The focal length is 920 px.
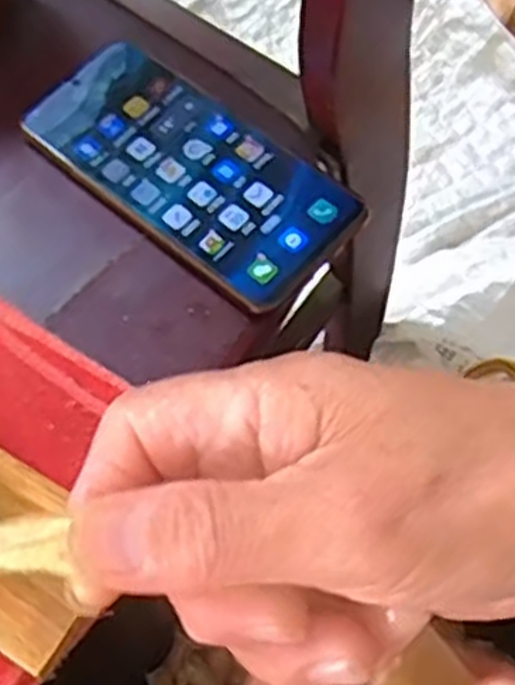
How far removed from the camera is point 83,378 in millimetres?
390

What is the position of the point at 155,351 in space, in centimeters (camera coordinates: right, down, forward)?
(-4.4, 0.4, 39.6)

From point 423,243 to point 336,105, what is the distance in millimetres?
477

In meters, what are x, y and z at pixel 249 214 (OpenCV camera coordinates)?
(-0.004, -0.059, 0.422)

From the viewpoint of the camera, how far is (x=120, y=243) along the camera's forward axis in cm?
42.9

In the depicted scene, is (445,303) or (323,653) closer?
(323,653)

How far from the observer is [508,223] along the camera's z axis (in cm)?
88.7

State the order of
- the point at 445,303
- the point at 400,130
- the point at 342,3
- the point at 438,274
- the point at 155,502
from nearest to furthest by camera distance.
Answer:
the point at 155,502, the point at 342,3, the point at 400,130, the point at 445,303, the point at 438,274

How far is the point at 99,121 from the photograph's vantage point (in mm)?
448

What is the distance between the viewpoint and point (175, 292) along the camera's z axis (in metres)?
0.413

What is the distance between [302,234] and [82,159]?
0.114 metres

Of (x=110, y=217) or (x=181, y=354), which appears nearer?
(x=181, y=354)

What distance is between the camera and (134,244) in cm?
42.8

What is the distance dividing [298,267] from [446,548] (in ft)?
0.755

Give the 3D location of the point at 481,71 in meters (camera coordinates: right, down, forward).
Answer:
(0.228, -0.277, 0.938)

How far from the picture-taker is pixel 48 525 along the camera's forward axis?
0.714 feet

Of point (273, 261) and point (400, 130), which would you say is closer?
point (273, 261)

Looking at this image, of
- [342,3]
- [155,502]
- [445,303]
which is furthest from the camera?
[445,303]

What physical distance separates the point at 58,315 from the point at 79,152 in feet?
0.281

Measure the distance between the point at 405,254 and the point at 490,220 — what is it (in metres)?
0.088

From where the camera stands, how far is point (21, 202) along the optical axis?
44.5cm

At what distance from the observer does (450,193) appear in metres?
0.899

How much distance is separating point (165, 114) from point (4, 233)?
97 millimetres
